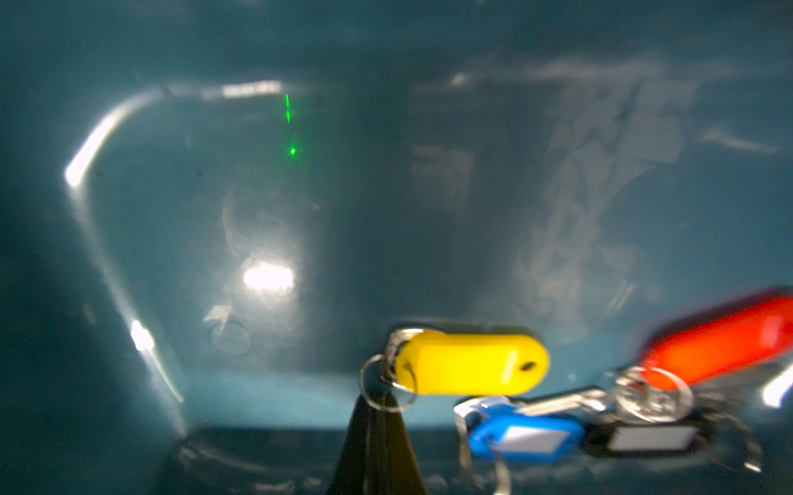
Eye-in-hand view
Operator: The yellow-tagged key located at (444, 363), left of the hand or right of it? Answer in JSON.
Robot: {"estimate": "right"}
